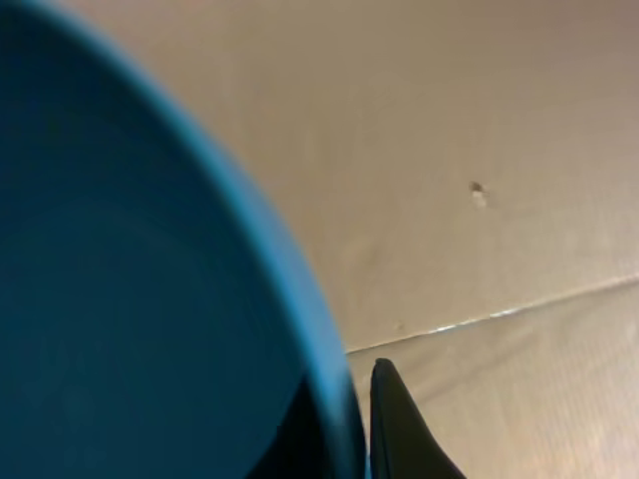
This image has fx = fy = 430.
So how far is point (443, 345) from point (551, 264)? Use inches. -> Straight line: 4.9 in.
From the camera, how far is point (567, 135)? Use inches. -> I'd estimate 14.0 in.
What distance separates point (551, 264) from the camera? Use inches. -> It's 14.6 in away.
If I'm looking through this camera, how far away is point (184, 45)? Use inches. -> Its depth is about 15.9 in.
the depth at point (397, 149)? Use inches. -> It's roughly 15.1 in from the lens.
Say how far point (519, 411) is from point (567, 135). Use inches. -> approx 10.2 in
